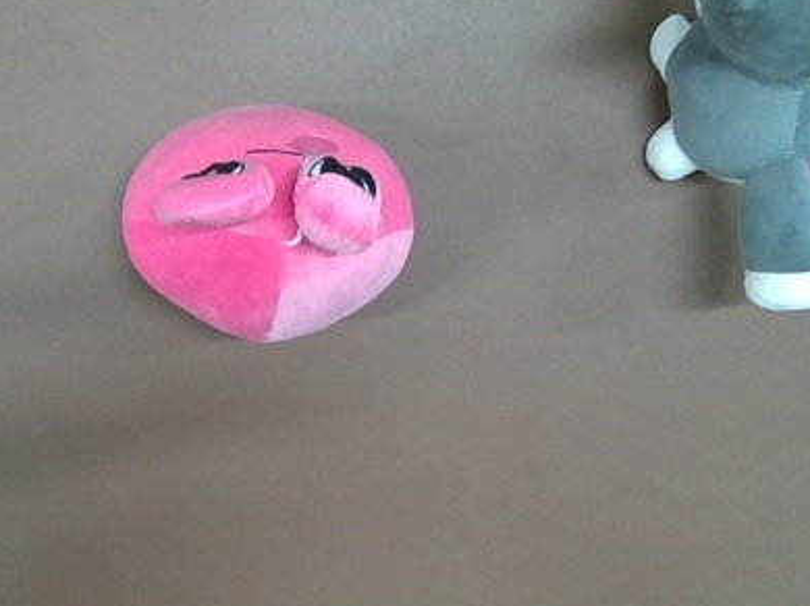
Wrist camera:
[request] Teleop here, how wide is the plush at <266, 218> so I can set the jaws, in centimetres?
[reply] 17.9
